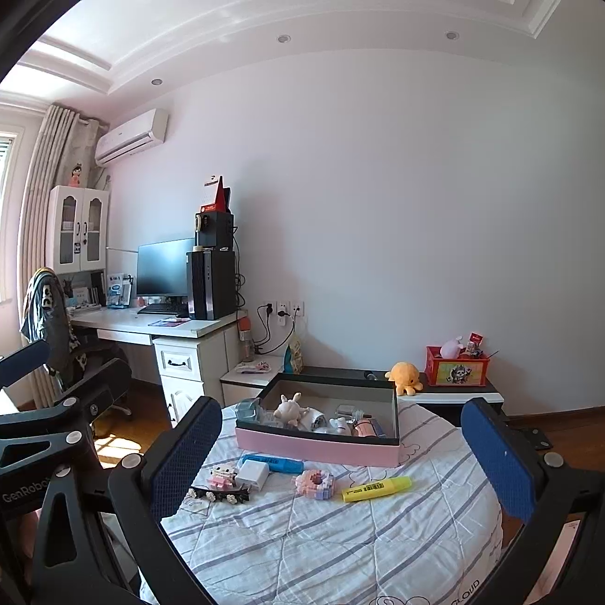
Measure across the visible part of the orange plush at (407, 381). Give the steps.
Real span ≈ 18.8 cm
Opposite edges: (395, 363), (415, 394)
Span in the image = √((415 − 395)² + (394 − 363)²) = 37 px
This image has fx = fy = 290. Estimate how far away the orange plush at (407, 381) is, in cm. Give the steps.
Distance = focal length × real span ÷ span in the image = 290 × 18.8 ÷ 37 = 147.4 cm
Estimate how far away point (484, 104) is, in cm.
133.3
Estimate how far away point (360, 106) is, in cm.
145.1
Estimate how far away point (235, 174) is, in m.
1.617
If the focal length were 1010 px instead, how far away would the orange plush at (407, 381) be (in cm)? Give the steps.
Distance = focal length × real span ÷ span in the image = 1010 × 18.8 ÷ 37 = 513.2 cm
